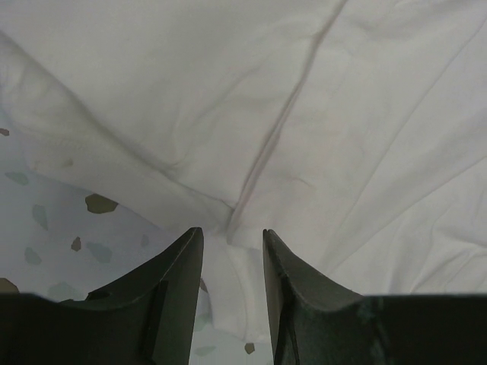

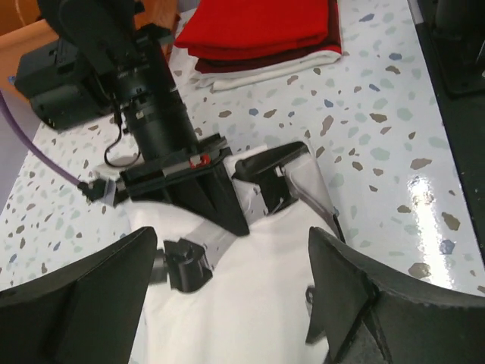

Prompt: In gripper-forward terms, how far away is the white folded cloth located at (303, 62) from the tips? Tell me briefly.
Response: 12.8 in along the approach axis.

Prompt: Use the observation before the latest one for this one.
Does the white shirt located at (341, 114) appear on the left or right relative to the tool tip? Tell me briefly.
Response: Right, no doubt.

